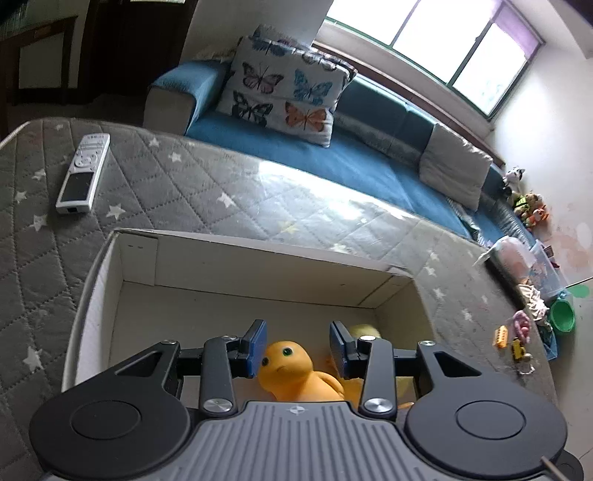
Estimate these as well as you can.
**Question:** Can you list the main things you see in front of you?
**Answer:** I see an open box with a yellow-orange toy in it, a remote, a quilted cover with stars, a blue sofa with cushions, a window and some small toys.

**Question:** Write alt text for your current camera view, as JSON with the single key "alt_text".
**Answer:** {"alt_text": "A robot gripper reaches over an open box holding a yellow-orange toy, with a blue sofa in the background."}

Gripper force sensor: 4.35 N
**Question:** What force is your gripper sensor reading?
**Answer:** My gripper force sensor reads 4.35 N.

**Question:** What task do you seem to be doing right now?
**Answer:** Picking up or placing a toy

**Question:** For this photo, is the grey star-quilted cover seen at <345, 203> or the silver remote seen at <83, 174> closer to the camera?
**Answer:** silver remote

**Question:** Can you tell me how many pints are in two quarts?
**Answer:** Four pints

